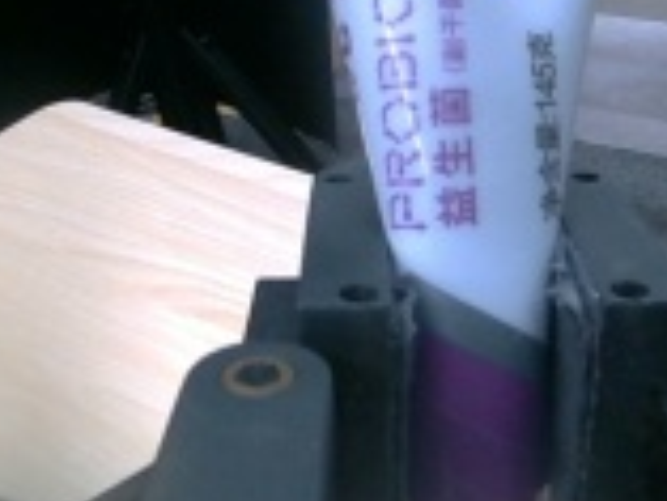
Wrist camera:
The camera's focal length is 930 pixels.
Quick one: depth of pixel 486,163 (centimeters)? 8.0
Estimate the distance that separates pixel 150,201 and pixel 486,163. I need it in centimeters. 46.9
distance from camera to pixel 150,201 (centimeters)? 53.4
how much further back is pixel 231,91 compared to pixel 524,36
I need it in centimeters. 157.5
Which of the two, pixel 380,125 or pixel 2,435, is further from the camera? pixel 2,435
